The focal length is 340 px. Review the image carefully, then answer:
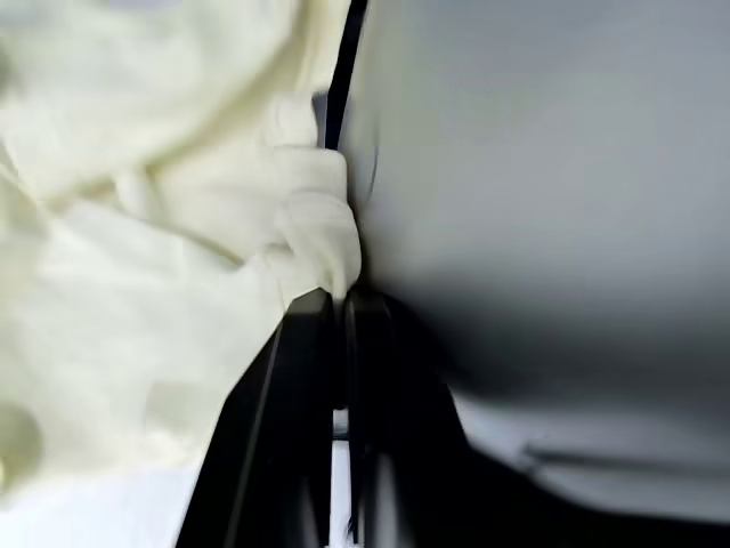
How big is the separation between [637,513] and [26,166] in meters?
0.229

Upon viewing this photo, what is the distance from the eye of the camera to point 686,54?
0.176ft

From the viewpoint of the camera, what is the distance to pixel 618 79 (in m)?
0.061

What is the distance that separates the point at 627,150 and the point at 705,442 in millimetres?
52

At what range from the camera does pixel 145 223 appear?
136 millimetres

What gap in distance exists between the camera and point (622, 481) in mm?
71

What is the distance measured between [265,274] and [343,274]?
4.2 cm

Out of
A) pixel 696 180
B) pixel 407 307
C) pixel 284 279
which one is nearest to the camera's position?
pixel 696 180

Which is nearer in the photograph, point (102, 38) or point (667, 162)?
point (667, 162)

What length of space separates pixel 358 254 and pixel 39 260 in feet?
0.468

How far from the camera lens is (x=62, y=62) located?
0.143 m

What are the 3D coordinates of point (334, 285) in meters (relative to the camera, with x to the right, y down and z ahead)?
(-0.008, -0.001, 0.086)

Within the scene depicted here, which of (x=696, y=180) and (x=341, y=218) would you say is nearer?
(x=696, y=180)

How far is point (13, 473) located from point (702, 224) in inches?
9.22

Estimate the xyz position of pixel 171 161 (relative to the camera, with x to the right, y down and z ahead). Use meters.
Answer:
(-0.078, -0.052, 0.140)

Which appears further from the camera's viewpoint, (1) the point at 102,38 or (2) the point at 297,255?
(1) the point at 102,38

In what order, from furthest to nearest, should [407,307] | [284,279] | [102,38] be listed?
[102,38], [284,279], [407,307]

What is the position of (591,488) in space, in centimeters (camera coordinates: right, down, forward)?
(4.9, 4.3, 7.5)

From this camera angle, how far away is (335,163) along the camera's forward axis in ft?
0.344

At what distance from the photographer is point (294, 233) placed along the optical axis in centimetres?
9.4

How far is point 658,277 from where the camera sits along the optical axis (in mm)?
57

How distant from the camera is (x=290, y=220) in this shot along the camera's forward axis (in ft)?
0.312
